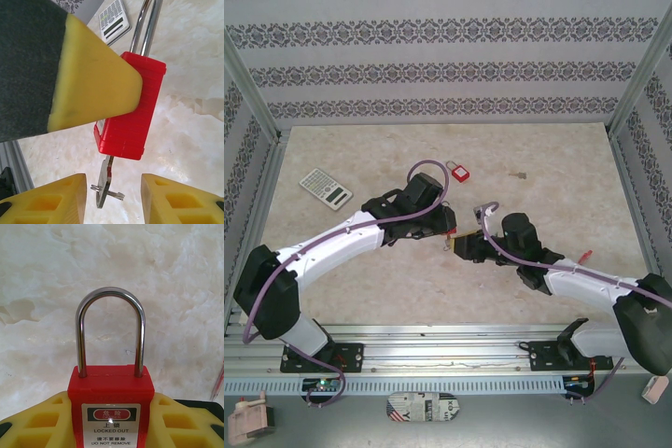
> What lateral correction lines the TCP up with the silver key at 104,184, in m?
About 0.005 m to the left.
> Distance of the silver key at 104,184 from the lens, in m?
The camera is 0.097 m from the silver key at 104,184.
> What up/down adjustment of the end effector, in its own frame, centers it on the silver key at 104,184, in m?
Nudge it 0.004 m down.
